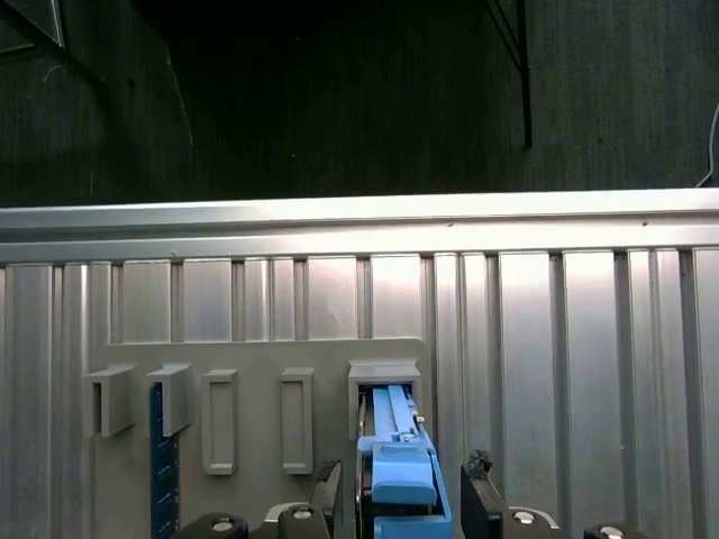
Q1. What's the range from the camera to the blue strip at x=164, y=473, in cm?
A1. 25.0 centimeters

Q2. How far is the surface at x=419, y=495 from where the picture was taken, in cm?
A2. 11.4 centimeters

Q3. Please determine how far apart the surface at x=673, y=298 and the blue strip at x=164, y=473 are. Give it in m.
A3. 0.320 meters

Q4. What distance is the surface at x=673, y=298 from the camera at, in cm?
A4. 27.0 centimeters

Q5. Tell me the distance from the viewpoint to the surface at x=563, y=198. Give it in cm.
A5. 27.3 centimeters

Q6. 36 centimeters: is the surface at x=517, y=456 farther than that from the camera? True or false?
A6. false

